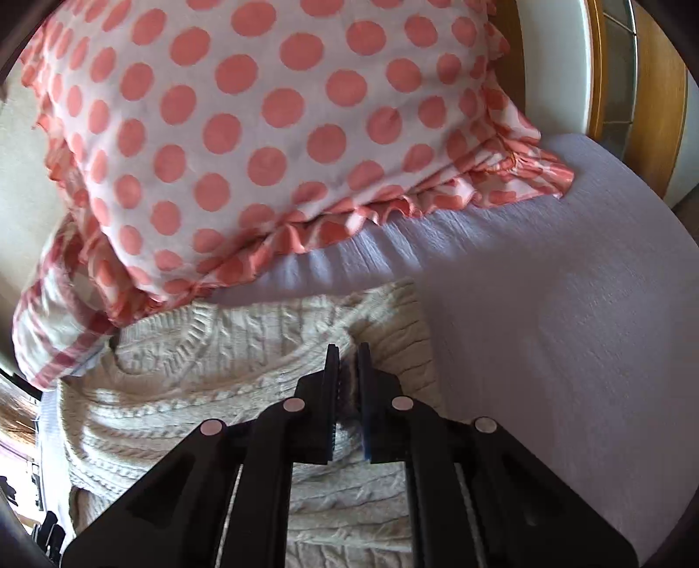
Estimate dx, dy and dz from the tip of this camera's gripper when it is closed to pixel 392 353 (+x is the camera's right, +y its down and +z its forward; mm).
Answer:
(20, -1, 3)

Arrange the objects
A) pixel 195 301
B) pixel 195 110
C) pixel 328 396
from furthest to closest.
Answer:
pixel 195 301 > pixel 195 110 > pixel 328 396

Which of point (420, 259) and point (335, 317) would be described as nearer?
point (335, 317)

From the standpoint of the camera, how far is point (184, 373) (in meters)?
0.164

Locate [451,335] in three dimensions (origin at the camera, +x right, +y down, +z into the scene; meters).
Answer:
(0.058, 0.030, 0.146)

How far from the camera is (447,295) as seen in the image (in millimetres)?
161

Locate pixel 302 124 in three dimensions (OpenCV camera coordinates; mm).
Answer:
(-30, -97, 142)

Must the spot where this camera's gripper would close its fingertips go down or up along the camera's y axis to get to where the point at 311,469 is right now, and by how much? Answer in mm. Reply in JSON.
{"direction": "down", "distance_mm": 55}

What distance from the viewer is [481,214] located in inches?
7.43

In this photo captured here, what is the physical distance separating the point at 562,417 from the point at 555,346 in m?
0.042

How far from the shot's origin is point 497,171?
204 millimetres

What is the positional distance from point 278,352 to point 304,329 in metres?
0.022

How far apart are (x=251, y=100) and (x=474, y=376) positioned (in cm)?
20.2

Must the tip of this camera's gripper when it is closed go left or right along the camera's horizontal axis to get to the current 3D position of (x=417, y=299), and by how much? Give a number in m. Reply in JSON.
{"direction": "right", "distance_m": 0.037}

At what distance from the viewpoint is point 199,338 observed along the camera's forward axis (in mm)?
181

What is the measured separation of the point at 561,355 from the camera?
4.57 inches

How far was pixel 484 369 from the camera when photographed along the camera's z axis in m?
0.129

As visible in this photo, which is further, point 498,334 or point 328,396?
point 498,334

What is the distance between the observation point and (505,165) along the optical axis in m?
0.204

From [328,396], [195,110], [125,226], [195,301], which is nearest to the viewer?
[328,396]

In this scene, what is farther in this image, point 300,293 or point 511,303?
point 300,293

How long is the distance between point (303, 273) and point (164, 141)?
142 mm

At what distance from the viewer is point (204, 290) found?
0.697 feet

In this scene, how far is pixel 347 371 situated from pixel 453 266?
10.3 centimetres

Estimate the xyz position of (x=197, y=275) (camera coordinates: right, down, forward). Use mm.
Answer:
(-131, -7, 203)

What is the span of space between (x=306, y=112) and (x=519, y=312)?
17.7cm

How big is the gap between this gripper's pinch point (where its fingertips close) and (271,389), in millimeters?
54
